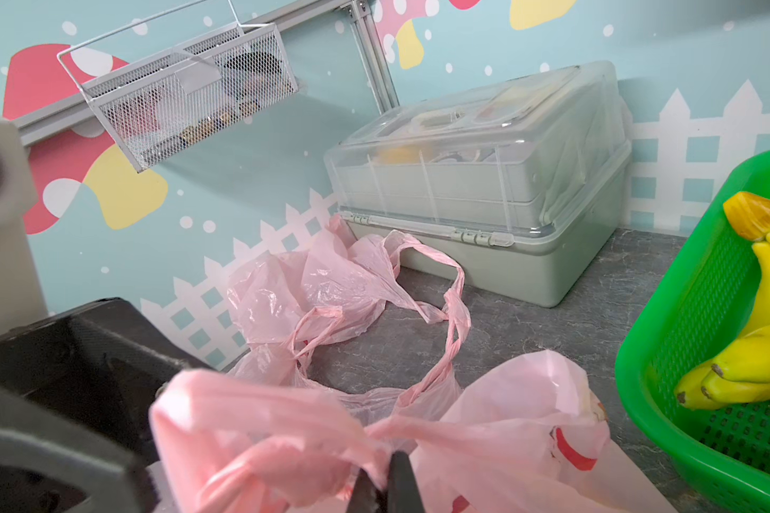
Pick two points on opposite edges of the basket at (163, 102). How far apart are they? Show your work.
True span ≈ 24.9 cm
Opposite edges: (95, 114), (274, 24)
Apparent span = sqrt((274 - 95)^2 + (114 - 24)^2) = 200 px
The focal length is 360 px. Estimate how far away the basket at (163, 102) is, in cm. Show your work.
Depth = focal length * true span / apparent span = 360 * 24.9 / 200 = 44.8 cm
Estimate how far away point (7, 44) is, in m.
0.45
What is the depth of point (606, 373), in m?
0.36
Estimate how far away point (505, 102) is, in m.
0.43
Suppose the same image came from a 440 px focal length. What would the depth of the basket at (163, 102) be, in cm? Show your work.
Depth = focal length * true span / apparent span = 440 * 24.9 / 200 = 54.8 cm
